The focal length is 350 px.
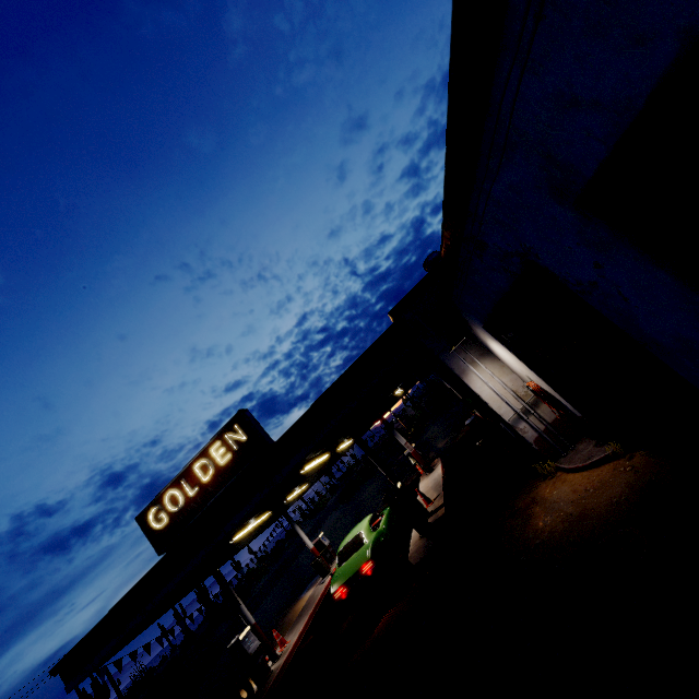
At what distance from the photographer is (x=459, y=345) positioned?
8.06 metres

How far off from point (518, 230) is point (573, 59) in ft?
5.23

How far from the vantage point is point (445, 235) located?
168 inches

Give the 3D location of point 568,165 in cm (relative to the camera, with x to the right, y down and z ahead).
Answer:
(132, -111, 210)

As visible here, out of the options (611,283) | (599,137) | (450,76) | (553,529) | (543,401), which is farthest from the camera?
(543,401)

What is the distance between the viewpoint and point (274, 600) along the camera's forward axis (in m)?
24.0

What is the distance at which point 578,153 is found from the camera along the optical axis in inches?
78.1

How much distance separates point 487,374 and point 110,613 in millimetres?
11698

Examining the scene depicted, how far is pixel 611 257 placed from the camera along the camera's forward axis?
2.45 meters

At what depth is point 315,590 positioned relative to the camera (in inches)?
660

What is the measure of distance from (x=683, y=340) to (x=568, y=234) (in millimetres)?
1128

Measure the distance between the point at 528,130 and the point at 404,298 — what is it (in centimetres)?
639

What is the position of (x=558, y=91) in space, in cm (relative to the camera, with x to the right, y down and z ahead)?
(107, -132, 178)

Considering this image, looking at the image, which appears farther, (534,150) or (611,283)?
(611,283)

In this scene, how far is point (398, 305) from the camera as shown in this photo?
8539mm

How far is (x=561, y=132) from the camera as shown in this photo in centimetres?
196

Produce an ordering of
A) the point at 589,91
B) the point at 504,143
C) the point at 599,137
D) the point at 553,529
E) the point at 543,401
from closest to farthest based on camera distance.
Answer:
the point at 589,91
the point at 599,137
the point at 504,143
the point at 553,529
the point at 543,401

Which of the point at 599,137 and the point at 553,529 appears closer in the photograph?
the point at 599,137

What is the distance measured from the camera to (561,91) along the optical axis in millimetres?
1769

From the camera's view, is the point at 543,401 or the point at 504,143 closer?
the point at 504,143

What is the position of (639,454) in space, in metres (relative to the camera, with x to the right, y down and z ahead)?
(4.73, 1.72, 5.70)

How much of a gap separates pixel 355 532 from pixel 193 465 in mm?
5877

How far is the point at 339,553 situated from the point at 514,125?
41.0 ft
